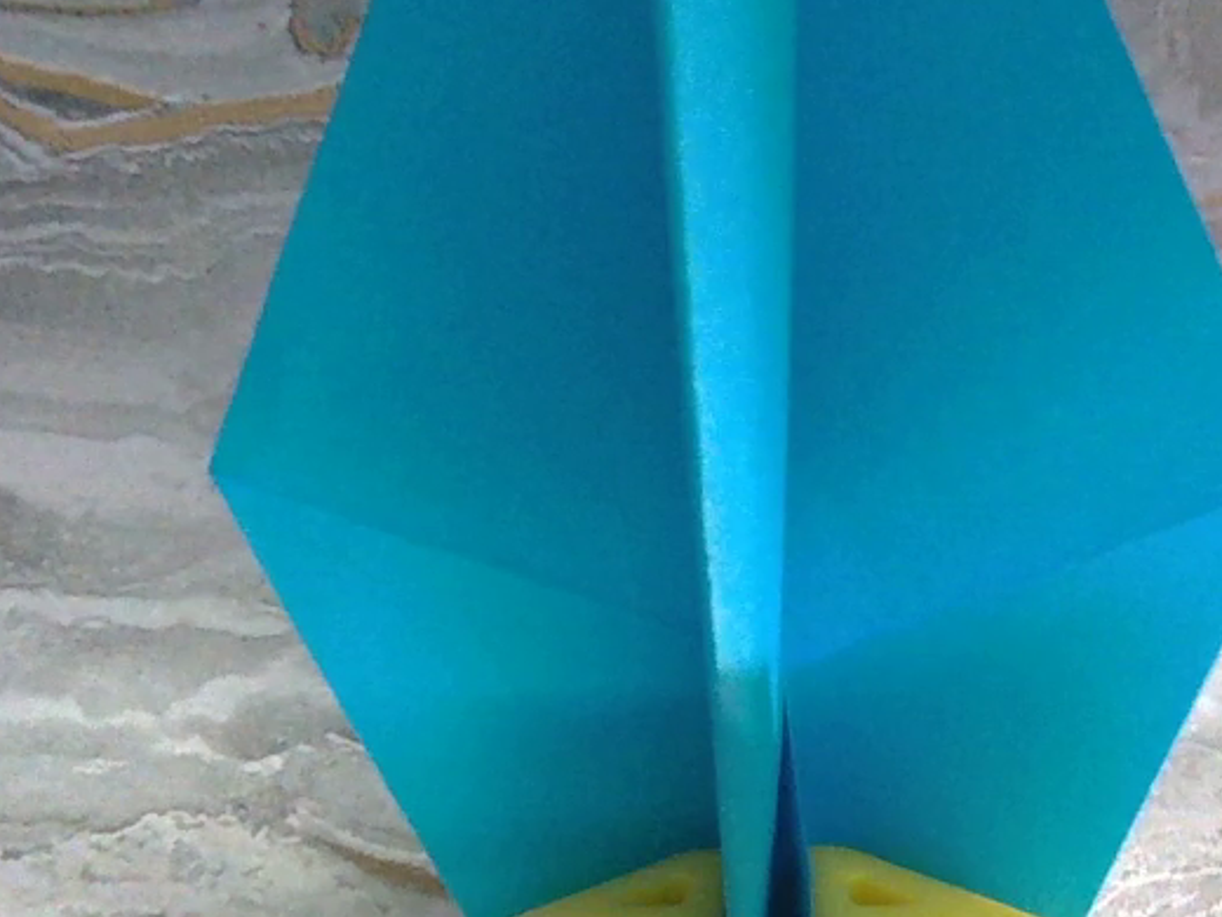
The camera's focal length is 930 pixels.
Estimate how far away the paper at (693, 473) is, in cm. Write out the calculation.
Real size: about 7.8 cm
Endpoints: (325, 669), (1193, 209)
Size in pixels = sqrt((1193 - 325)^2 + (669 - 209)^2) = 982 px
Depth = focal length * real size / size in pixels = 930 * 7.8 / 982 = 7.4 cm
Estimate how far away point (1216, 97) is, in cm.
10.5
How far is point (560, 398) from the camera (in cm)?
6.8
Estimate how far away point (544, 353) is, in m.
0.068
